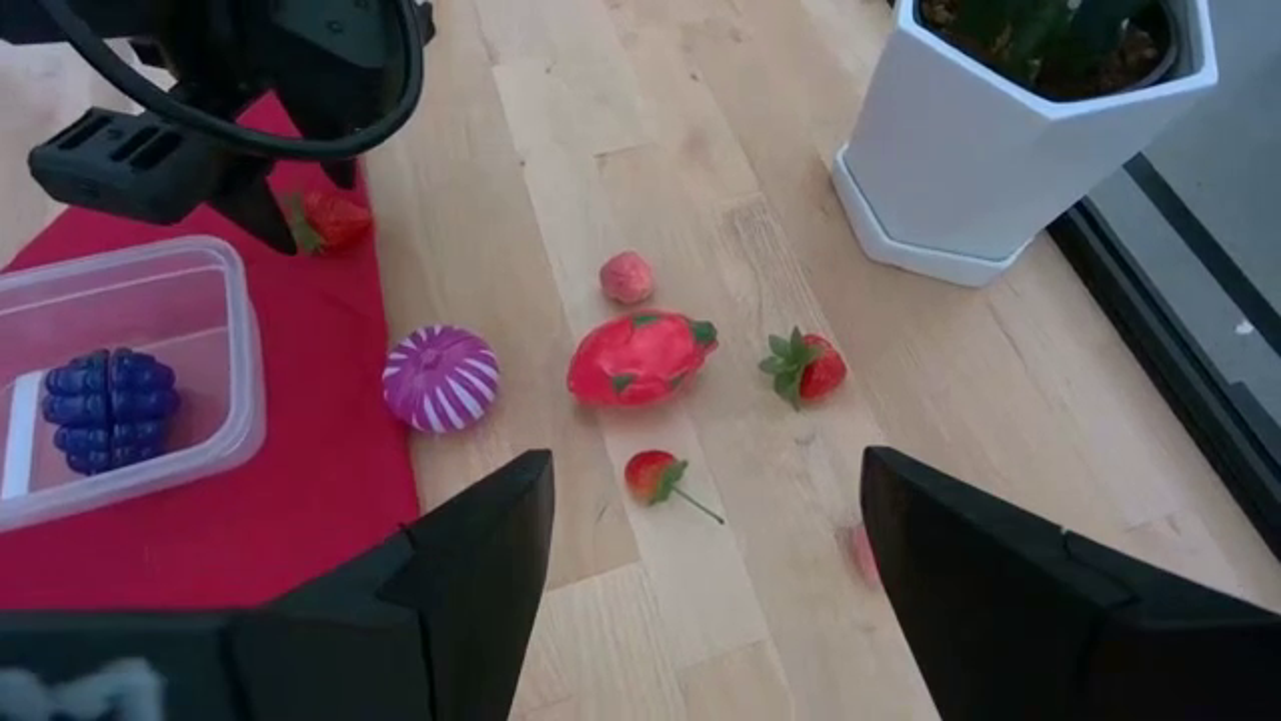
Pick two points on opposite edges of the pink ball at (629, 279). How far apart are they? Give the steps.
Physical size ≈ 3.0 cm
Edge pixels: (599, 279), (653, 279)
Size in the image = 653 - 599 = 54 px
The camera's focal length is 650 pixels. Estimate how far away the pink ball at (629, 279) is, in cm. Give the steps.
Depth = focal length · physical size / size in the image = 650 · 3.0 / 54 = 36.1 cm
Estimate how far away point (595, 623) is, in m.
0.297
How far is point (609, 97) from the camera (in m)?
0.440
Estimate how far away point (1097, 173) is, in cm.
29.6
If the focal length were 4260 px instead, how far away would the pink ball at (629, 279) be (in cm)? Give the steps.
Depth = focal length · physical size / size in the image = 4260 · 3.0 / 54 = 236.7 cm
